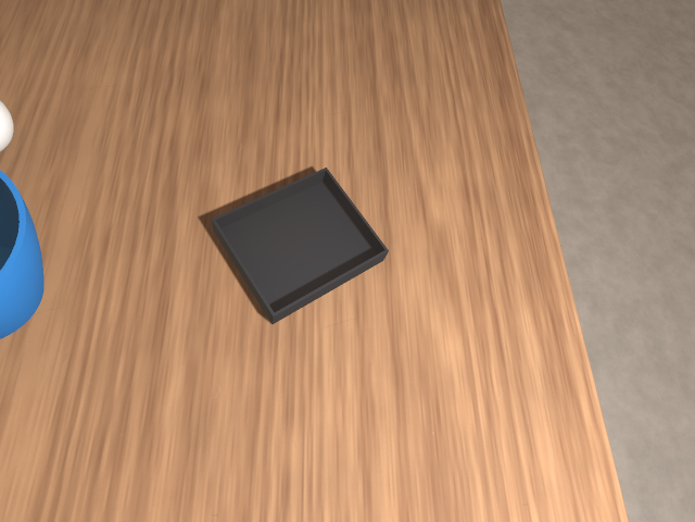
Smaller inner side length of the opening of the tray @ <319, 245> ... 2.8 inches
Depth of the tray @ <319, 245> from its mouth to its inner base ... 0.5 inches
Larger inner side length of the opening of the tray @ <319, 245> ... 3.3 inches
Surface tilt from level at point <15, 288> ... 79 degrees
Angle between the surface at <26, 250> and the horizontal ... 83 degrees
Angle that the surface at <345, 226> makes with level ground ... 0 degrees
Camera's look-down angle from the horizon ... 62 degrees
